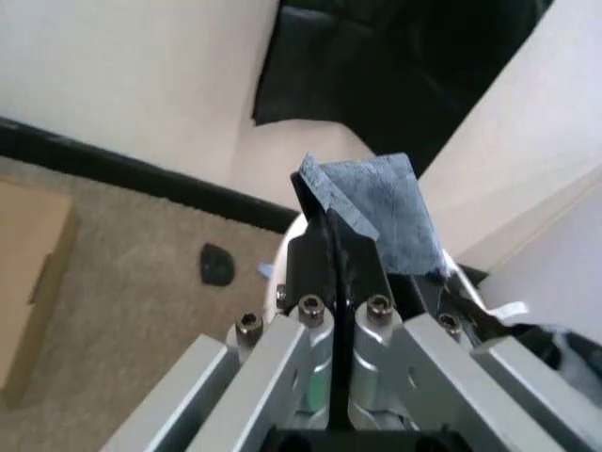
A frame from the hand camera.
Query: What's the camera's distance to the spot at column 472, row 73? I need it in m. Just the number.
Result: 0.388
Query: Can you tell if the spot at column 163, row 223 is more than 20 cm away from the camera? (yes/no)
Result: Yes.
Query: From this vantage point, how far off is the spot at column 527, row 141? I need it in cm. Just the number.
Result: 55.9
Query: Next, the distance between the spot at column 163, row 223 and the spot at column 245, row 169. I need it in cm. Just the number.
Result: 15.3
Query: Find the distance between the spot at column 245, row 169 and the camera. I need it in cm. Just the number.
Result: 51.8
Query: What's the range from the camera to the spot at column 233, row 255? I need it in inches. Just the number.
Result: 21.4
